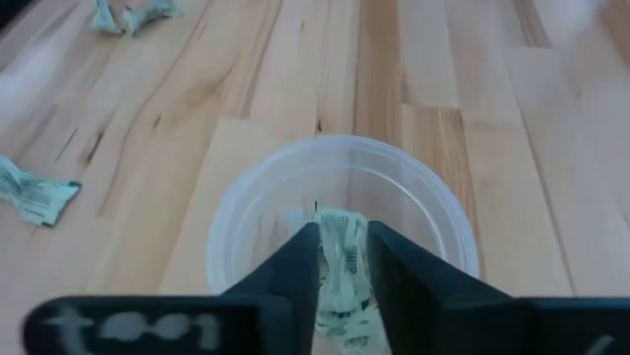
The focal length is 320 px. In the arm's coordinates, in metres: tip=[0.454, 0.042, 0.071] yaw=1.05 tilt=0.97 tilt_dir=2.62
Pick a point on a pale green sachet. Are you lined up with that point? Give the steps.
Pale green sachet: pixel (40, 196)
Where the gripper would land if lowered straight down: (339, 281)
Error right in the image ≈ -0.179 m
Error up in the image ≈ 0.057 m
Image right, in the arm's axes = (cos(yaw), sin(yaw)) = (cos(1.05), sin(1.05)) = (0.498, 0.867)
Image up, in the arm's axes = (-sin(yaw), cos(yaw)) = (-0.867, 0.498)
Move = error right · image right + error up · image up = -0.179 · (0.498, 0.867) + 0.057 · (-0.867, 0.498) = (-0.139, -0.127) m
New position = tip + move = (0.454, 0.042) + (-0.139, -0.127) = (0.315, -0.085) m
Length of the move = √((-0.139)² + (-0.127)²) = 0.188 m
Lined up (within 0.02 m)? 0.188 ≥ 0.02, so no
